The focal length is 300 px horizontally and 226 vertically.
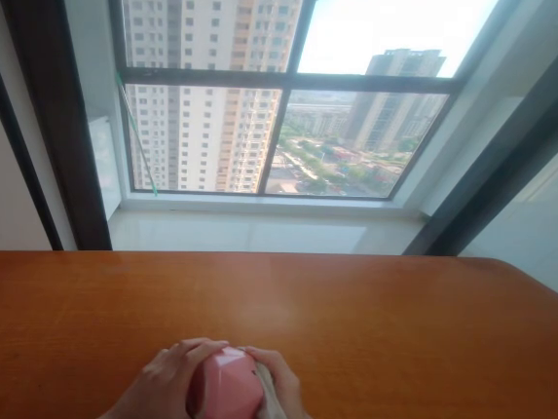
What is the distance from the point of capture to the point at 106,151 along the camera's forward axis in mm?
1819

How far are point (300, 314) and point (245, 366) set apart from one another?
0.236m

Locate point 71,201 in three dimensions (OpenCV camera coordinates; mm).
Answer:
(-477, -35, 615)

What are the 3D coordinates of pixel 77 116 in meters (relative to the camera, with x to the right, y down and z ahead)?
(-0.384, -0.244, 0.538)

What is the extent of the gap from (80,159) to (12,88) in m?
0.192

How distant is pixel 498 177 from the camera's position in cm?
87.7

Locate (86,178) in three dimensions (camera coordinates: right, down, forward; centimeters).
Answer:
(-42.7, -10.2, 61.3)

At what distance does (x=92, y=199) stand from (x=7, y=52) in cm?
36.8

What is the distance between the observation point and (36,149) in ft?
1.623

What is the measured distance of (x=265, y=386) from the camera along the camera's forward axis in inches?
11.57

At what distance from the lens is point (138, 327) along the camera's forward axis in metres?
0.413

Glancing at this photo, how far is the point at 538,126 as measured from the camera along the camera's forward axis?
81.4cm

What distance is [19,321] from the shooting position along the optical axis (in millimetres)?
373

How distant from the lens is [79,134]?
0.558 m

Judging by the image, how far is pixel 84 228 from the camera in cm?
66.8
